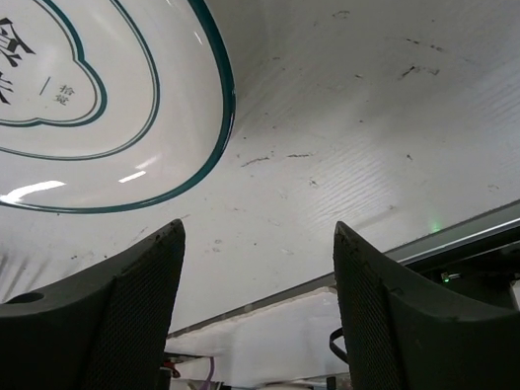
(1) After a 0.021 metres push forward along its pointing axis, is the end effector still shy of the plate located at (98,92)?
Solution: Yes.
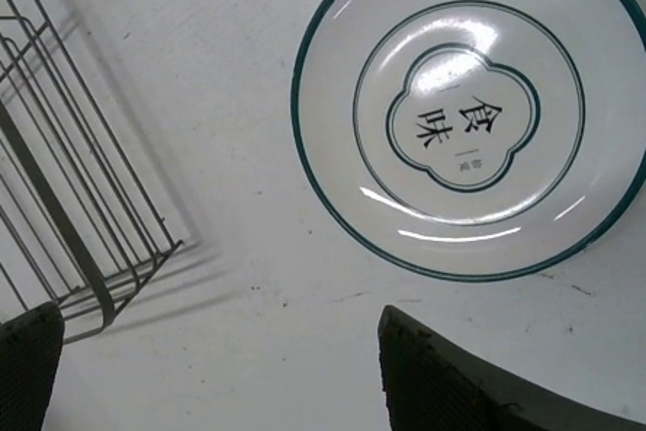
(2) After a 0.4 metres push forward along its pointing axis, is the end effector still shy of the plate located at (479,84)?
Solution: No.
